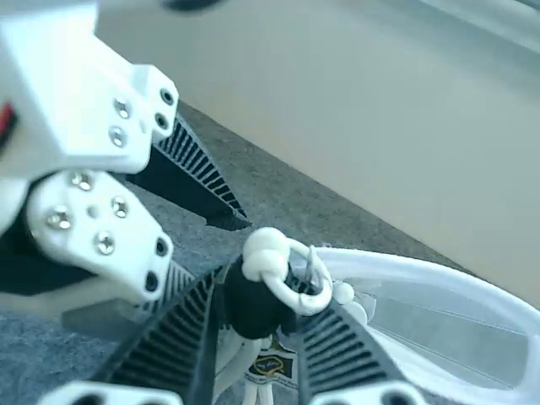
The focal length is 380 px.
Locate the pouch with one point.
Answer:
(422, 300)

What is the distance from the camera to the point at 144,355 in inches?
3.23

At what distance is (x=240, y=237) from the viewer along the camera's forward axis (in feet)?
1.267

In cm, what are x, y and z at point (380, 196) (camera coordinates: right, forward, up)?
(13.2, 50.0, 0.9)

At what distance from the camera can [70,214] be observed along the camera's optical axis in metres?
0.079

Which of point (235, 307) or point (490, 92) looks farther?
point (490, 92)

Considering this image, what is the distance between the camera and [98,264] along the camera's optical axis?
8.4 cm

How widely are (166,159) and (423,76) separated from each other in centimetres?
36.6

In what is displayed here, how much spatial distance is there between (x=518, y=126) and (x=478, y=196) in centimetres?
8.7

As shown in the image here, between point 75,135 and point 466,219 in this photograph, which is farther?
point 466,219

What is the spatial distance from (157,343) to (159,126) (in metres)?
0.072

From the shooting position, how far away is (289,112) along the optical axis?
0.508 m

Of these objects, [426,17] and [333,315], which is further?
[426,17]

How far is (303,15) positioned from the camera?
1.459 feet

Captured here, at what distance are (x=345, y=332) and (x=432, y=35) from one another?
0.394 meters

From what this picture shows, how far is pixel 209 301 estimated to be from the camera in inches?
4.18

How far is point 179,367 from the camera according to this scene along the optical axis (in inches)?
3.32

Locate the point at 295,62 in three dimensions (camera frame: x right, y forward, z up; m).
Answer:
(0.019, 0.474, 0.175)
